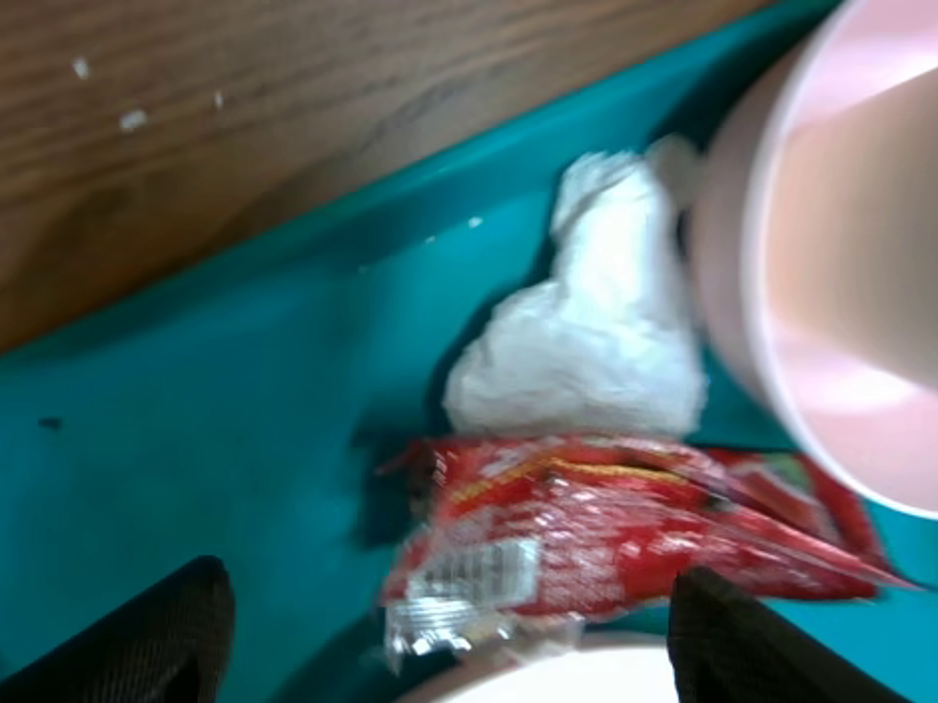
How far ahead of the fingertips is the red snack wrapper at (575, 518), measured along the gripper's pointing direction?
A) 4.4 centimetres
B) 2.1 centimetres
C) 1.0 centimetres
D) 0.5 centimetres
A
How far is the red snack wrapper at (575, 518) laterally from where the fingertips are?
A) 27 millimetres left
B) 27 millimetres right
B
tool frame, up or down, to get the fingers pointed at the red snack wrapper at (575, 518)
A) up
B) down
B
